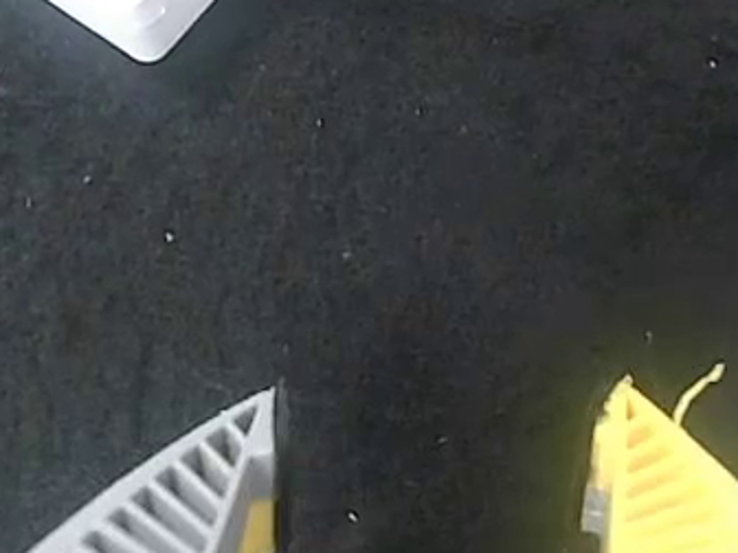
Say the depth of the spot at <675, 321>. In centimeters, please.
17.1 cm.

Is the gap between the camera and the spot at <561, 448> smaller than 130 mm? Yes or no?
No.

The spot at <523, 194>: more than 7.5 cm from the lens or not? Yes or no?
Yes.

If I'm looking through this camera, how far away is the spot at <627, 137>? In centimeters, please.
18.1 cm.

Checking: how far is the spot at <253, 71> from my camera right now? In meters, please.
0.180 m.

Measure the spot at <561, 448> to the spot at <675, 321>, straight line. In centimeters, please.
3.1 cm.

